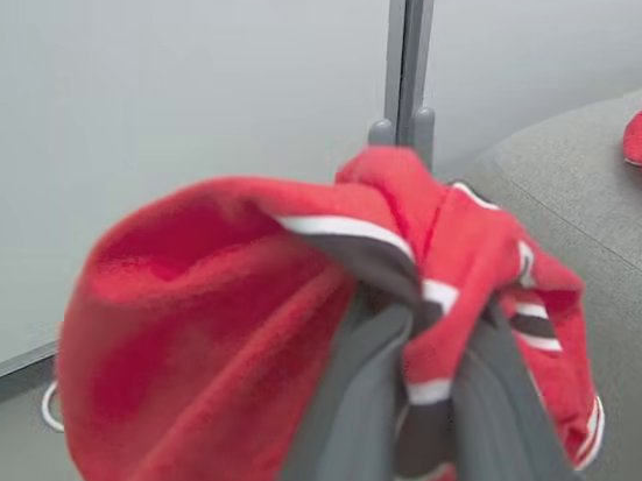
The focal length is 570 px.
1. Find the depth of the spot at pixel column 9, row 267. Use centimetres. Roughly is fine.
66 cm
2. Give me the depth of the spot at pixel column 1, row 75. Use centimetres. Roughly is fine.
55 cm
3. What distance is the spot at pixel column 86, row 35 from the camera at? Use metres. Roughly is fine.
0.57 m
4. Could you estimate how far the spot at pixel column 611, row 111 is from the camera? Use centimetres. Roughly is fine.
59 cm
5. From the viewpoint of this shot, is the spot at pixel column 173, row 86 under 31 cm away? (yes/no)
No
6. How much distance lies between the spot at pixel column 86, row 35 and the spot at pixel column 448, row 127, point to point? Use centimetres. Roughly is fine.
53 cm
